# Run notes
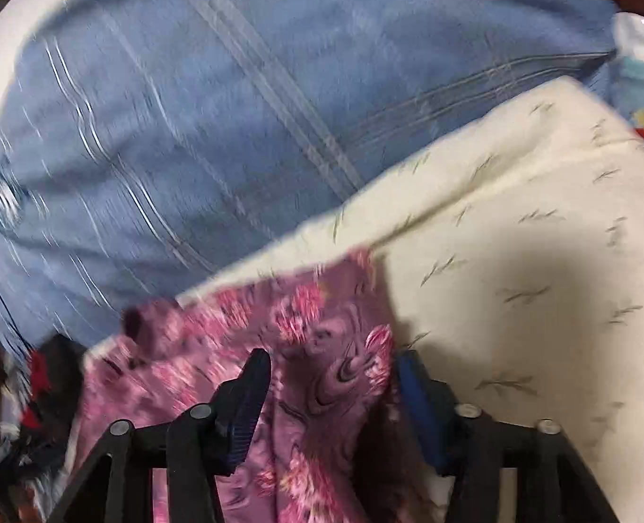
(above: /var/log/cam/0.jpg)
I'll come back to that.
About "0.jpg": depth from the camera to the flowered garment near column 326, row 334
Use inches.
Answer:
6.0
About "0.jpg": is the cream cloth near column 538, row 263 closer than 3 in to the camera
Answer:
No
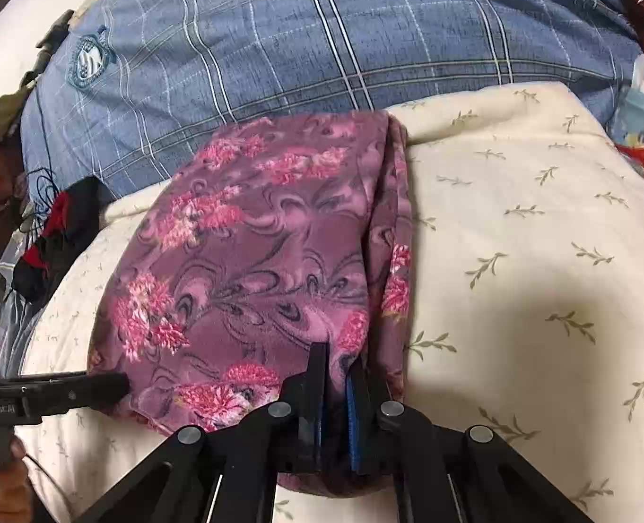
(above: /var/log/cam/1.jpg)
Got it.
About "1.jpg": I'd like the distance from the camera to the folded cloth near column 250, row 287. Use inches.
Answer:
5.3
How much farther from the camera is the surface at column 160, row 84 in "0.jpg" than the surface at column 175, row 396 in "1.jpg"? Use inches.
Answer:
1.9
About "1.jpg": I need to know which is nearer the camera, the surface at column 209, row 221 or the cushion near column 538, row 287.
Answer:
cushion near column 538, row 287
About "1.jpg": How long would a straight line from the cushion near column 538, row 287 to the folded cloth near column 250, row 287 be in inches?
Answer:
5.4
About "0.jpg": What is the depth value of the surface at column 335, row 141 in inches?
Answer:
7.2
